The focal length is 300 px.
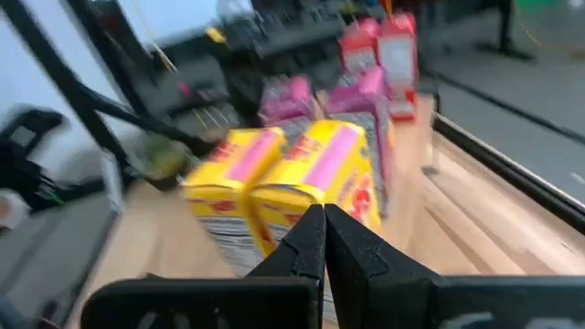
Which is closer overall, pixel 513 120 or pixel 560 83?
pixel 513 120

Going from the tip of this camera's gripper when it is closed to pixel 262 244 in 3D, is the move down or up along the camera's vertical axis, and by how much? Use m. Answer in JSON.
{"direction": "down", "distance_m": 0.032}

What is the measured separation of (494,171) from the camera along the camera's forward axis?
498 millimetres

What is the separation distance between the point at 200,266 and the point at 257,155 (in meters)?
0.369

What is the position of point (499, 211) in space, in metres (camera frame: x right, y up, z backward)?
(0.294, -0.068, -0.430)

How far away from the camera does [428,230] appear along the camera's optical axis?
434 mm

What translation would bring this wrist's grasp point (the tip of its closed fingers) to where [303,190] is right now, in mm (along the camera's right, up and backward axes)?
(-8, 6, -35)

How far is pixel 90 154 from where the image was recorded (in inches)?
37.76

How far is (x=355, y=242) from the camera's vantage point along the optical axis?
7.4 centimetres

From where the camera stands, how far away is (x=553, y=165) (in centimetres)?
167.0

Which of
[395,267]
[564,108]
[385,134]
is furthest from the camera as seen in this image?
[564,108]

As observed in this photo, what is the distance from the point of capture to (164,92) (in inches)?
48.74

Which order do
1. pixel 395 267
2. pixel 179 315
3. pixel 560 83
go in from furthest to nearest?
pixel 560 83
pixel 395 267
pixel 179 315

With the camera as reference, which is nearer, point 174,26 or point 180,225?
point 180,225

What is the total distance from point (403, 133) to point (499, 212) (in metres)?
0.193

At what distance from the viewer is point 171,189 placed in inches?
27.83

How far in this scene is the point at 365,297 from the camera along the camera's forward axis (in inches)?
2.37

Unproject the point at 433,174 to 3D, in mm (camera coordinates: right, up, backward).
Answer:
(242, -16, -529)

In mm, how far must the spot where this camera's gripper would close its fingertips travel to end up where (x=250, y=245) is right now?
97

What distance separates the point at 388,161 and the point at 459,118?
2.375 metres

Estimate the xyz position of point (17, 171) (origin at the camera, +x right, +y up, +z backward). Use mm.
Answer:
(-683, -15, -715)

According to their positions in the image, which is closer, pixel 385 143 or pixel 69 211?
pixel 385 143

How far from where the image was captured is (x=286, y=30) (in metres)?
1.247

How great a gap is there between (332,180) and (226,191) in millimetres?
62

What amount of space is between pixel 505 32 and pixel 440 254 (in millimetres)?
3698

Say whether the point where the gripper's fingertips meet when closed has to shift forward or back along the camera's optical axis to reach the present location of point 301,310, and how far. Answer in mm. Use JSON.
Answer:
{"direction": "back", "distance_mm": 74}

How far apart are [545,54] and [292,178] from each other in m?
3.744
